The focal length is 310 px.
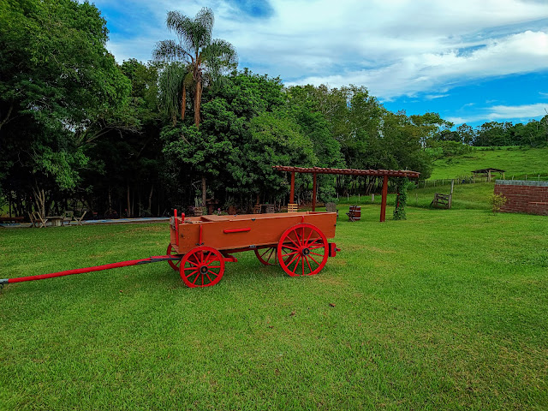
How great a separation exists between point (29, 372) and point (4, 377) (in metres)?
0.18

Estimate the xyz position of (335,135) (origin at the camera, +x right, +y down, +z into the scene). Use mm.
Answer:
(5676, -6469, 29047)

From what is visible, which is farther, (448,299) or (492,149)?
(492,149)

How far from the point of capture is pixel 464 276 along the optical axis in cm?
532

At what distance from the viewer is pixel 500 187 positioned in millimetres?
14570

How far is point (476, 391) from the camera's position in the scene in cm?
257

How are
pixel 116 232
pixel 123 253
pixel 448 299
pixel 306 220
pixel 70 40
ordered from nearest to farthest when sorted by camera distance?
pixel 448 299 → pixel 306 220 → pixel 123 253 → pixel 70 40 → pixel 116 232

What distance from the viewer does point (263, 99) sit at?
19.1 m

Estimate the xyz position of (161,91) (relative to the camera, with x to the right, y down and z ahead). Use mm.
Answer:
(-5767, -5854, 16047)

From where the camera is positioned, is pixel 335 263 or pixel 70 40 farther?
pixel 70 40

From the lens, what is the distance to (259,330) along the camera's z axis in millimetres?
3594

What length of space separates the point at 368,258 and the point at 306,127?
57.4 ft

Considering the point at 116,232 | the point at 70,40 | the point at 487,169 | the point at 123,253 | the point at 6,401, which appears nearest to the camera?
the point at 6,401

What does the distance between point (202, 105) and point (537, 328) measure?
53.1 ft

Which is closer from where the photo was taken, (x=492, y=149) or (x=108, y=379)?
(x=108, y=379)

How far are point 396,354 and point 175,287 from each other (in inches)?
138

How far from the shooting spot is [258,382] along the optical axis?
271 cm

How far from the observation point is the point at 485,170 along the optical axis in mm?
35875

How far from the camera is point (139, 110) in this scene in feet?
57.2

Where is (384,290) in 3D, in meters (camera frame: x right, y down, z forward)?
(1.69, 1.29, 4.76)

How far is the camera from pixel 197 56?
1592 centimetres

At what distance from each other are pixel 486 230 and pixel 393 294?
6.60m

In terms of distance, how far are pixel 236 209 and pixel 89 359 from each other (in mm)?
17049
